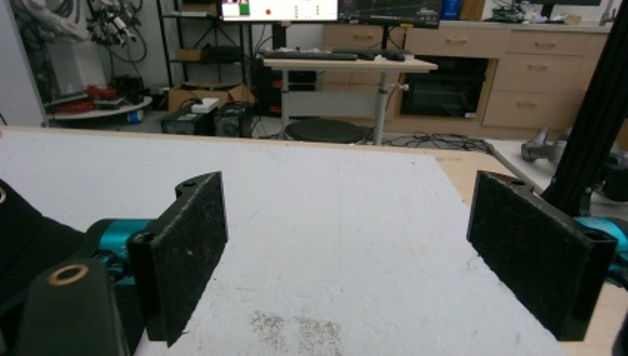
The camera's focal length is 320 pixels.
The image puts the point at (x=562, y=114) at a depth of 2430mm.
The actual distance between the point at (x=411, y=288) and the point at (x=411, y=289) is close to 2mm.
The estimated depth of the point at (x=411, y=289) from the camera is 206mm.
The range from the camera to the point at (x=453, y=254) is 240mm.
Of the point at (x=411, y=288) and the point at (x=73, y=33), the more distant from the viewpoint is the point at (x=73, y=33).
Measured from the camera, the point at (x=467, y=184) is 380mm away.
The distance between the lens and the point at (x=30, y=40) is 2356mm.
